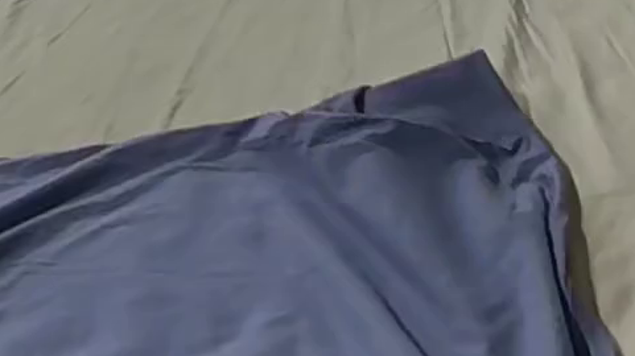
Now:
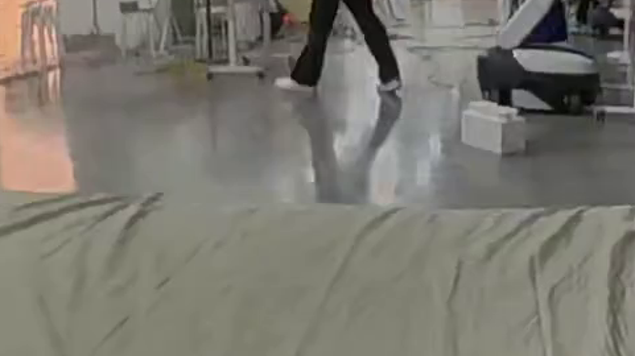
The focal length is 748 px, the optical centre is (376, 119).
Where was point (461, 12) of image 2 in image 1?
out of view
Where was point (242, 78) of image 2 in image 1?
out of view
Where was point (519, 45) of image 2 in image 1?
out of view
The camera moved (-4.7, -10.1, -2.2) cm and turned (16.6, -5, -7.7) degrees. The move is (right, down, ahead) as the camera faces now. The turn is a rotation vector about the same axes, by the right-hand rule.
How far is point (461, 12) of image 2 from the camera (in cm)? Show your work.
Same point in image 1: out of view, so can't triangulate
Depth by eye: about 736.9 cm
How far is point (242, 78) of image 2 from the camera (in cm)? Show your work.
Same point in image 1: out of view, so can't triangulate
Depth by eye: about 571.3 cm
